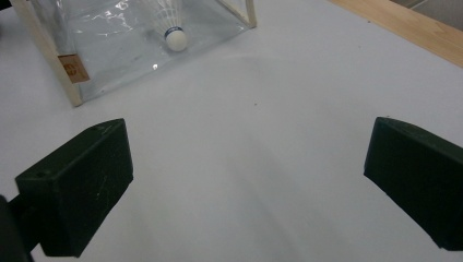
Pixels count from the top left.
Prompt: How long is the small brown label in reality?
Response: 29 mm

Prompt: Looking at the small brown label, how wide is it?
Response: 18 mm

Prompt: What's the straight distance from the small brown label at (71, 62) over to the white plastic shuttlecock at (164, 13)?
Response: 169 mm

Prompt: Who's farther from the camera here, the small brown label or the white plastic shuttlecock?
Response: the white plastic shuttlecock

